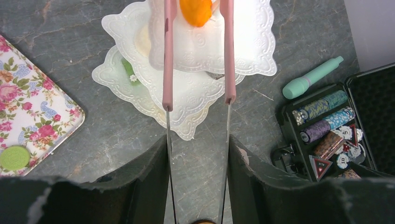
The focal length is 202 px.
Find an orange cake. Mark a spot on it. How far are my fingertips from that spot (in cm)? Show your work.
Where the fingertips would meet: pixel (197, 137), depth ≈ 14.9 cm
Orange cake: pixel (196, 10), depth ≈ 21.0 cm
Ahead = object depth - fingertip depth = 21.0 - 14.9 = 6.1 cm
Right of the fingertips ≈ -0.3 cm
Down from the fingertips ≈ -12.6 cm
Total distance = sqrt(ahead^2 + right^2 + down^2) = sqrt(6.1^2 + (-0.3)^2 + (-12.6)^2) = 14.0 cm
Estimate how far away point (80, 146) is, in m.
0.41
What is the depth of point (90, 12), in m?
0.42
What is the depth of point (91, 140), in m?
0.41
